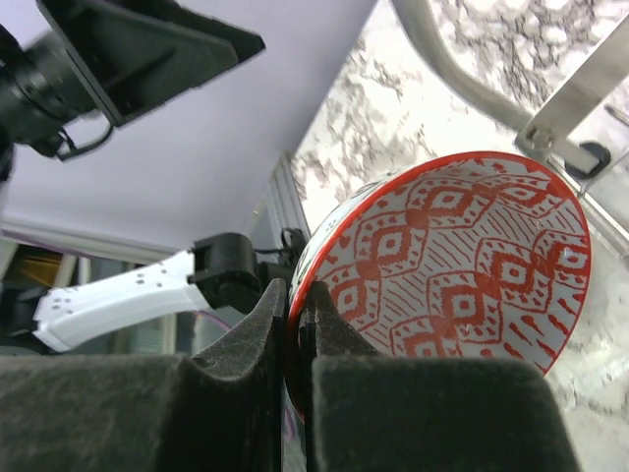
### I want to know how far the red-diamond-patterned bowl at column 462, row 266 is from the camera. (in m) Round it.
0.17 m from the camera.

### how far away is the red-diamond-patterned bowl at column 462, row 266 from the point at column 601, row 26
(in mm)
Somewhere around 214 mm.

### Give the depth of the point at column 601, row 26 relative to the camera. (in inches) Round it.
I'd say 10 in.

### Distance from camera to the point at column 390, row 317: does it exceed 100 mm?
Yep

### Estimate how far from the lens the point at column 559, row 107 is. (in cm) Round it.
The camera is 19 cm from the point at column 559, row 107.

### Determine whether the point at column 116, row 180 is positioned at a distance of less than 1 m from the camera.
Yep

